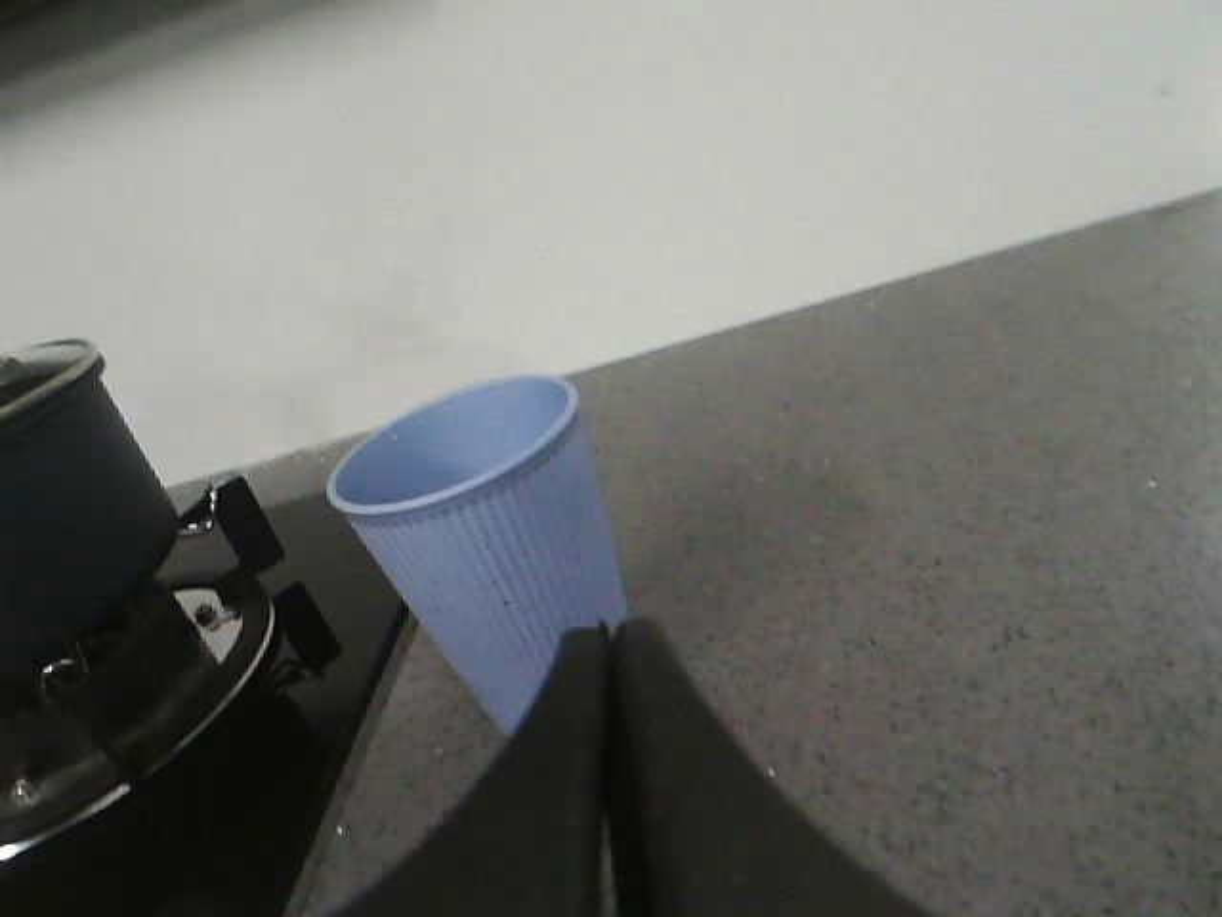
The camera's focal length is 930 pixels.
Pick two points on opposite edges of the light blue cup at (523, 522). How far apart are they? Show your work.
Real size: about 7.1 cm
Opposite edges: (409, 607), (595, 470)
Size in pixels = sqrt((595 - 409)^2 + (607 - 470)^2) = 231 px
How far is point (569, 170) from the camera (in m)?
0.567
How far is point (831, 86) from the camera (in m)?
0.542
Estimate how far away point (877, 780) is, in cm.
25.9
